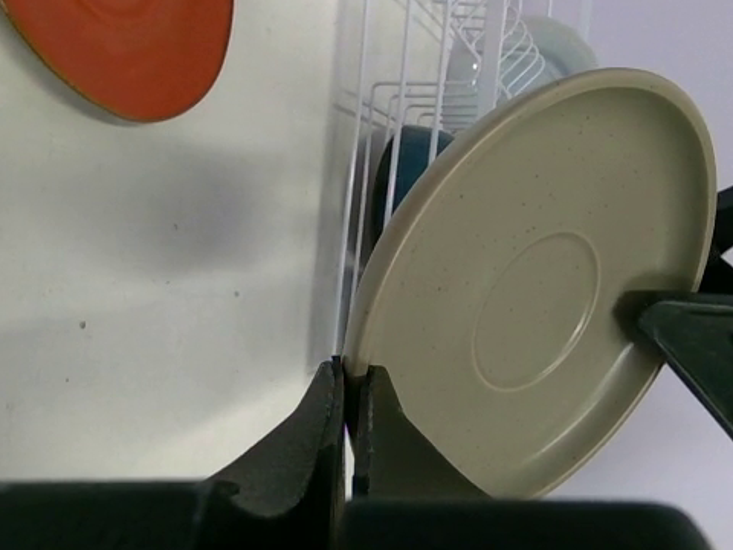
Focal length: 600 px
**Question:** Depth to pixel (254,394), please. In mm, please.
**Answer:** 358 mm.

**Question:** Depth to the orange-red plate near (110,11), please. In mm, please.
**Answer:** 230 mm.

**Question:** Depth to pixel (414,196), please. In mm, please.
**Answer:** 132 mm.

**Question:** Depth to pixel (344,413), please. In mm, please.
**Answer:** 108 mm.

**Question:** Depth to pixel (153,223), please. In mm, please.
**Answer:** 273 mm.

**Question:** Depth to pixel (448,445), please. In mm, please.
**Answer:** 182 mm.

